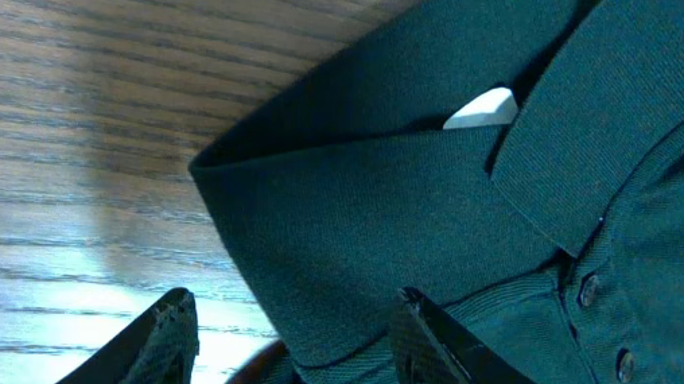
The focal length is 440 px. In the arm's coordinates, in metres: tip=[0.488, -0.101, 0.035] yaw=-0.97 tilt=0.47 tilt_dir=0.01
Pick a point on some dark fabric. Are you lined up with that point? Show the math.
Dark fabric: pixel (365, 202)
Spot straight below the gripper: (260, 263)
Offset right in the picture: about 0.034 m
Offset up in the picture: about 0.017 m
Picture right, in the arm's axes = (cos(yaw), sin(yaw)) = (cos(-0.97), sin(-0.97)) = (0.565, -0.825)
Picture up, in the arm's axes = (-sin(yaw), cos(yaw)) = (0.825, 0.565)
Move = offset right * picture right + offset up * picture up = 0.034 * (0.565, -0.825) + 0.017 * (0.825, 0.565) = (0.033, -0.018) m
Target = tip + move = (0.488, -0.101) + (0.033, -0.018) = (0.521, -0.119) m
Distance to move = sqrt(0.033^2 + (-0.018)^2) = 0.038 m
Lined up (within 0.02 m)? 0.038 >= 0.02, so no
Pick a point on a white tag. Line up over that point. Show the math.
White tag: pixel (490, 109)
Spot straight below the gripper: (260, 263)
Offset right in the picture: about 0.082 m
Offset up in the picture: about 0.047 m
Picture right, in the arm's axes = (cos(yaw), sin(yaw)) = (cos(-0.97), sin(-0.97)) = (0.565, -0.825)
Picture up, in the arm's axes = (-sin(yaw), cos(yaw)) = (0.825, 0.565)
Move = offset right * picture right + offset up * picture up = 0.082 * (0.565, -0.825) + 0.047 * (0.825, 0.565) = (0.085, -0.041) m
Target = tip + move = (0.488, -0.101) + (0.085, -0.041) = (0.573, -0.142) m
Distance to move = sqrt(0.085^2 + (-0.041)^2) = 0.094 m
Already lined up (within 0.02 m)? 0.094 >= 0.02, so no
